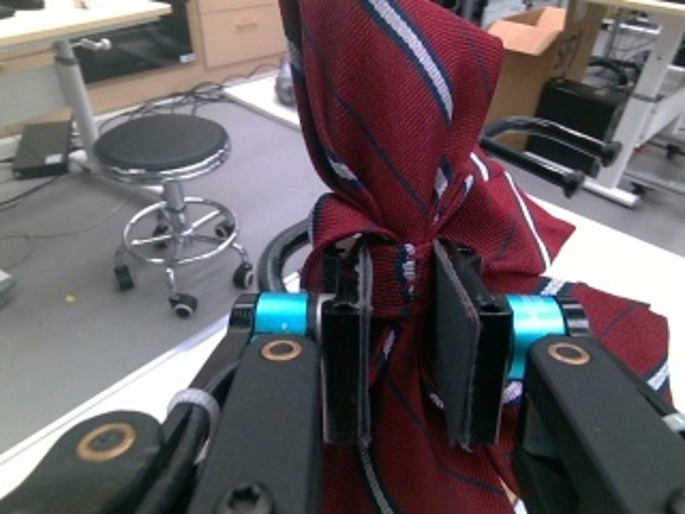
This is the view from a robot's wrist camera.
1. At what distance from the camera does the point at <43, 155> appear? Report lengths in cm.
~181.2 cm.
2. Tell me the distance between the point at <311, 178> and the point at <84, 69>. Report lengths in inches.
~46.9 in.
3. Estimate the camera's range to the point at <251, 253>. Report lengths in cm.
~147.4 cm.
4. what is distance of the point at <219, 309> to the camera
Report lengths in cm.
~126.9 cm.
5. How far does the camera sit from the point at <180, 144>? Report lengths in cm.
~110.7 cm.
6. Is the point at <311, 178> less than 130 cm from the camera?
No.
